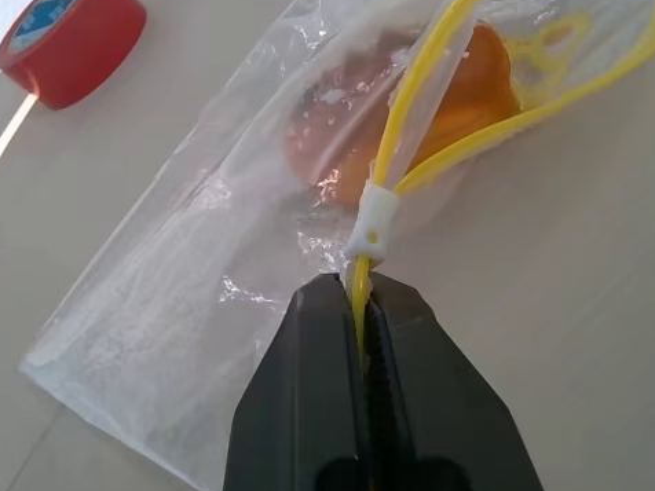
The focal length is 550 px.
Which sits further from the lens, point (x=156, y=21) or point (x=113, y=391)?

point (x=156, y=21)

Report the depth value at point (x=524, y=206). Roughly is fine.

~15 cm

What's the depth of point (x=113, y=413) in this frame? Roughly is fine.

~19 cm

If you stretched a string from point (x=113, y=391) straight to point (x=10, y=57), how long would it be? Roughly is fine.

~31 cm

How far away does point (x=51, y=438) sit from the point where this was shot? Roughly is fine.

~21 cm

